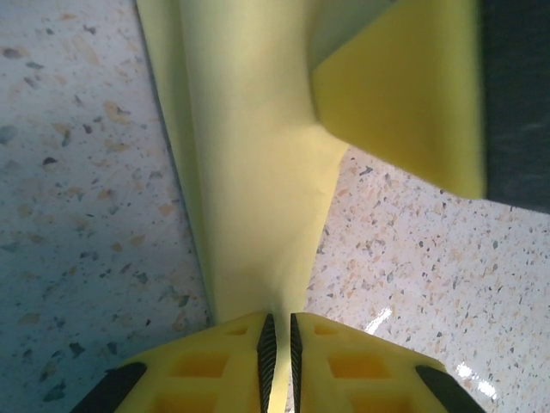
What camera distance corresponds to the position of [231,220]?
0.273 ft

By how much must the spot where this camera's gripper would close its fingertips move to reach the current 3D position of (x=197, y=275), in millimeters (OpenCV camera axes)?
(-21, -17, -10)

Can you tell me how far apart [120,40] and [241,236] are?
0.168 ft

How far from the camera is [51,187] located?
67 mm

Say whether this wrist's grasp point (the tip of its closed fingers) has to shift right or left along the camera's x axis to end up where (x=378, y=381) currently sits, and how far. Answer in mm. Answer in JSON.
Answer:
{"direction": "right", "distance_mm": 17}

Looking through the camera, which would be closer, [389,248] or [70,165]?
[70,165]

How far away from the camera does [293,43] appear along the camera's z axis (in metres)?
0.081

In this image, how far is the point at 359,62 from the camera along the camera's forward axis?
0.066m

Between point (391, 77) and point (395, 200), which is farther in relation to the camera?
point (395, 200)

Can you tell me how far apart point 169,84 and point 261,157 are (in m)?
0.027

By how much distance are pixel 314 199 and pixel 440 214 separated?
0.059 meters

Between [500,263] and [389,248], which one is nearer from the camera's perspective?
[389,248]

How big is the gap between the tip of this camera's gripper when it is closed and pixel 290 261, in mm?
19

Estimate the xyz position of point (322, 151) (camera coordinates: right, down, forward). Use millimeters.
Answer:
(13, -15, 92)

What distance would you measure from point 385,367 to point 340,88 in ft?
0.190

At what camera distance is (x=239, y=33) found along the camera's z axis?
0.243 ft

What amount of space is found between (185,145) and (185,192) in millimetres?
11

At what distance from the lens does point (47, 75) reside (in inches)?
2.55

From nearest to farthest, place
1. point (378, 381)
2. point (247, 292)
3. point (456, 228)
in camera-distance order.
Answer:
point (378, 381) → point (247, 292) → point (456, 228)

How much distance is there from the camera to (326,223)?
0.100 m

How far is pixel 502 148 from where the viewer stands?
0.172 feet

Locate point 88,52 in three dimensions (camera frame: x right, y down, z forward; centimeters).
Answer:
(-3.8, -3.1, 6.8)

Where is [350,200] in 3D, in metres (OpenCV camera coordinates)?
(0.023, -0.002, 0.103)

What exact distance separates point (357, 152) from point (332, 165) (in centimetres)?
1.3

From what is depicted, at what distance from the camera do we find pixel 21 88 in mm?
63

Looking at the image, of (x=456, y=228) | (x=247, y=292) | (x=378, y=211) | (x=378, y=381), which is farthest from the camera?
(x=456, y=228)

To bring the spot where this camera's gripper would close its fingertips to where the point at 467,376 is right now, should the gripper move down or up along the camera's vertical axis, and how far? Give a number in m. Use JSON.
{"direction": "down", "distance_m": 0.040}
